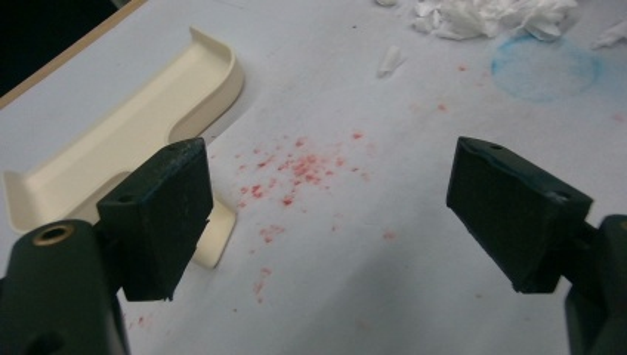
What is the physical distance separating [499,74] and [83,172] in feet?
0.879

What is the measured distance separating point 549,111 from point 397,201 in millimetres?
82

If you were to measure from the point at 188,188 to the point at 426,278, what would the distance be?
0.094m

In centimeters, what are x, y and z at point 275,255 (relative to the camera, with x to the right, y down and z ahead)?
(-1.8, 3.6, 14.9)

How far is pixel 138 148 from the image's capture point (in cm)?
21.9

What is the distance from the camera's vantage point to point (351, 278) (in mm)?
133

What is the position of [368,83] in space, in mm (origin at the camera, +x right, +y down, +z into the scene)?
(32, -55, 189)

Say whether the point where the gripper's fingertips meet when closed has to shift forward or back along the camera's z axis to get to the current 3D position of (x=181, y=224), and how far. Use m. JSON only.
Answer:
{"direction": "back", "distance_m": 0.022}

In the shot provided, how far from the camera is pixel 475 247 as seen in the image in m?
0.125

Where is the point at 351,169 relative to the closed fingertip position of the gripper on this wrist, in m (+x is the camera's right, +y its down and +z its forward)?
(0.014, 0.000, 0.054)

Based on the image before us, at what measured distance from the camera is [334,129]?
0.178m

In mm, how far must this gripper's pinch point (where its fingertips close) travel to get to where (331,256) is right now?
51

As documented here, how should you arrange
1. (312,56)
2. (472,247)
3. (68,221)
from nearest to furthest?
1. (68,221)
2. (472,247)
3. (312,56)

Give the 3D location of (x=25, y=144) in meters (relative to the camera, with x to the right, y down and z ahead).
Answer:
(-0.244, -0.029, 0.270)

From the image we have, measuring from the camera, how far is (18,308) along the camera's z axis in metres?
0.052

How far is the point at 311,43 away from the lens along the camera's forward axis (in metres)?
0.226

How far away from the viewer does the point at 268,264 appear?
5.80 inches

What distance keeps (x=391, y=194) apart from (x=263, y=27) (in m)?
0.185

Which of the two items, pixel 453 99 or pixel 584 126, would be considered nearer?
pixel 584 126

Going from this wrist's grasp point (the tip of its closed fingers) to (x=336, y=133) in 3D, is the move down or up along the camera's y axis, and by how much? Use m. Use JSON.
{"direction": "up", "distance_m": 0.019}

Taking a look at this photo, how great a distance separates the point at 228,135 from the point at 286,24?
109 mm

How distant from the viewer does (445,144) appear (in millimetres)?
153

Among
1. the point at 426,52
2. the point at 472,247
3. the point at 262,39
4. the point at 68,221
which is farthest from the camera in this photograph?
the point at 262,39

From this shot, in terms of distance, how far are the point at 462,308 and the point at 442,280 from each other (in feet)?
0.037

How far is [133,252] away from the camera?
7.2 centimetres

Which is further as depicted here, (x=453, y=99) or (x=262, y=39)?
(x=262, y=39)

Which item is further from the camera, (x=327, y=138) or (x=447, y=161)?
(x=327, y=138)
